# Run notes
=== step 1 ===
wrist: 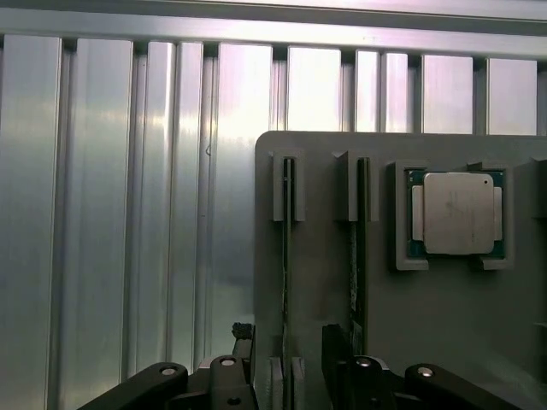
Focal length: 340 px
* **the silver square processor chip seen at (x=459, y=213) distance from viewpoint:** 173 mm
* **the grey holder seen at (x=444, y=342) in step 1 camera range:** 186 mm
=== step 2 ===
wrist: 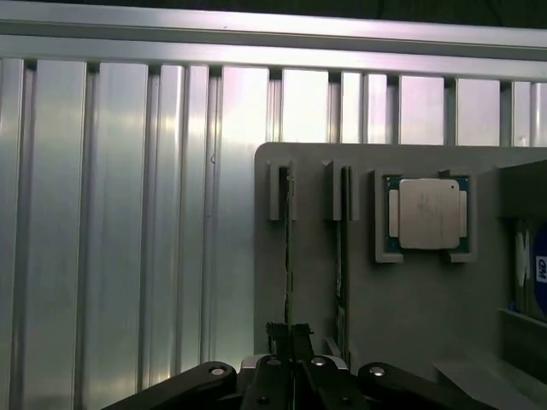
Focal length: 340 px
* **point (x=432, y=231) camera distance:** 202 mm
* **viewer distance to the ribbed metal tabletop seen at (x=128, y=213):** 216 mm
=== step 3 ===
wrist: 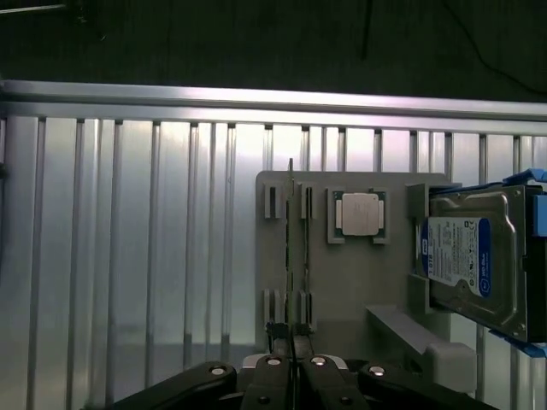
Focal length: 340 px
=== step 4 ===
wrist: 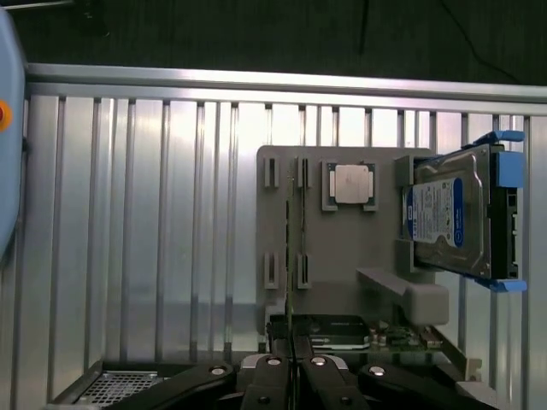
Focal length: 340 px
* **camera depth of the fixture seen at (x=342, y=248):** 387 mm
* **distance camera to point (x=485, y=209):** 249 mm
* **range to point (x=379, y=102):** 402 mm
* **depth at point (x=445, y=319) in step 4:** 252 mm
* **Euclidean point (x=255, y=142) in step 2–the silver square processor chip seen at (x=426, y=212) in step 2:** 114 mm
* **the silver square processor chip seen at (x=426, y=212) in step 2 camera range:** 202 mm
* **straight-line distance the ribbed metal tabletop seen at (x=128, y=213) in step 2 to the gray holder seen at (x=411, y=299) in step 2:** 190 mm
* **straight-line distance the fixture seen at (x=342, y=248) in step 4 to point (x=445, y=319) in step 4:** 149 mm
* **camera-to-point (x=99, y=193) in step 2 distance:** 215 mm
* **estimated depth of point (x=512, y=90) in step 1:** 199 mm
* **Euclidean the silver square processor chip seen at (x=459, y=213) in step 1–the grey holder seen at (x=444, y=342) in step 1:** 73 mm
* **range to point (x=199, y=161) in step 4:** 391 mm
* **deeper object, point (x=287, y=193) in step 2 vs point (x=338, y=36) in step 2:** Point (x=338, y=36) in step 2
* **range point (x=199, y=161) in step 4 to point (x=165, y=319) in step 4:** 185 mm
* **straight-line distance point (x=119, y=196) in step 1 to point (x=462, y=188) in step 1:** 185 mm
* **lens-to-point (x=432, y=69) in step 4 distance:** 1275 mm
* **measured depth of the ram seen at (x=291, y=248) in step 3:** 347 mm
